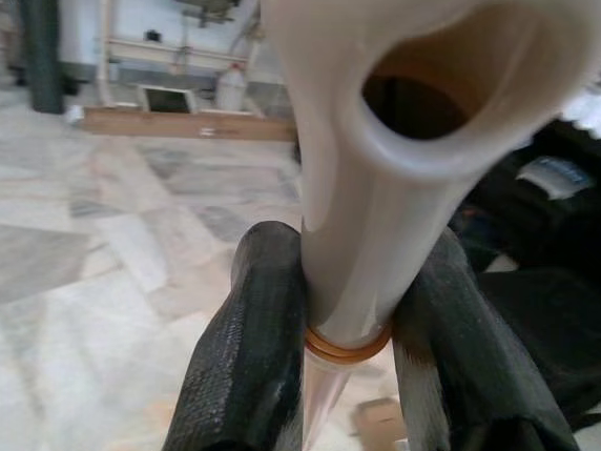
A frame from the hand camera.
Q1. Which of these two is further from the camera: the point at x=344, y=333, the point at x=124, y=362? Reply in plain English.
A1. the point at x=124, y=362

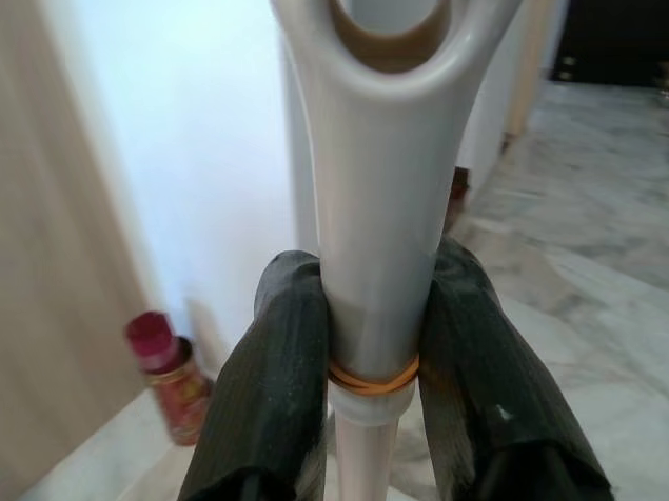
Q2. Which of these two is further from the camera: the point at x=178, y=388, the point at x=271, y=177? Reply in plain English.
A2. the point at x=178, y=388

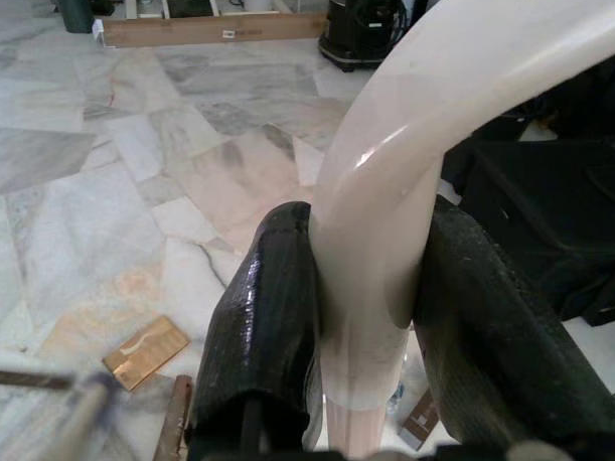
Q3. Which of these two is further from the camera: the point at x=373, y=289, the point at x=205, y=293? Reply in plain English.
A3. the point at x=205, y=293

